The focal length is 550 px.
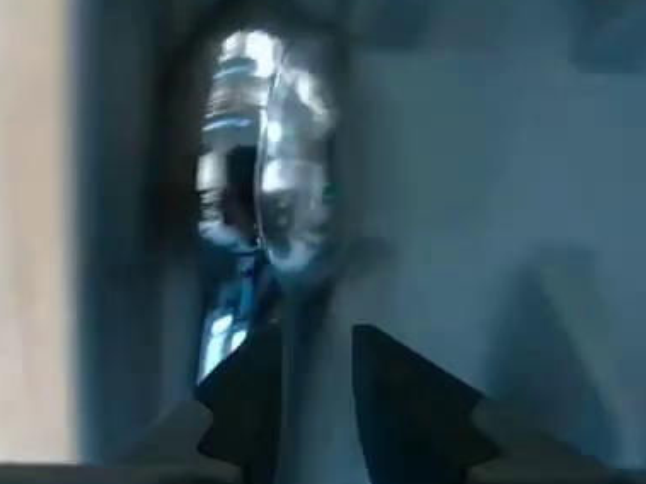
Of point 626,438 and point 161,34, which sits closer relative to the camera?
point 161,34

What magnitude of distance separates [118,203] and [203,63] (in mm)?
42

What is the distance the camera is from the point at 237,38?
0.125 meters

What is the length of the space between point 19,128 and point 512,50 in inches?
4.89

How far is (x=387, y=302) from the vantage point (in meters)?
0.160

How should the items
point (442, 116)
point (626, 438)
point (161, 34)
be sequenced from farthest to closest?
point (626, 438)
point (442, 116)
point (161, 34)

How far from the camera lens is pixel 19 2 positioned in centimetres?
12.0

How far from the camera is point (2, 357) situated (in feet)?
0.467

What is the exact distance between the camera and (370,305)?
159 millimetres

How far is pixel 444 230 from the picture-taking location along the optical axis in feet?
0.517

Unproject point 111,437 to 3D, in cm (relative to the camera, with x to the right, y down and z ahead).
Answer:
(-6.1, 5.7, 15.4)

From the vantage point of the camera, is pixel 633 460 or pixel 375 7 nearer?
pixel 375 7

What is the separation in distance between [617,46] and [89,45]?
0.132 m

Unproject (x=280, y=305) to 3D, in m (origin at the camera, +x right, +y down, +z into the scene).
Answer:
(-0.012, 0.017, 0.145)

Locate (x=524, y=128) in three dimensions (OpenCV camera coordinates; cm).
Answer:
(5.3, -3.0, 15.2)

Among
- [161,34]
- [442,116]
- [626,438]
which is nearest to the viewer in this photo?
[161,34]

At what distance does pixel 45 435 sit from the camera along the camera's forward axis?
5.96 inches

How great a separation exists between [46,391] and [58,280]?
34 millimetres

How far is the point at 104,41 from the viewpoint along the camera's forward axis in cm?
12.6

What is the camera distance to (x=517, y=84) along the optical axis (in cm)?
14.8

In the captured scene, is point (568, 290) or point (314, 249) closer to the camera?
point (314, 249)

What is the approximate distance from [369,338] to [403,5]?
8.5cm

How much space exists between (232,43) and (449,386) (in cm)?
8.9
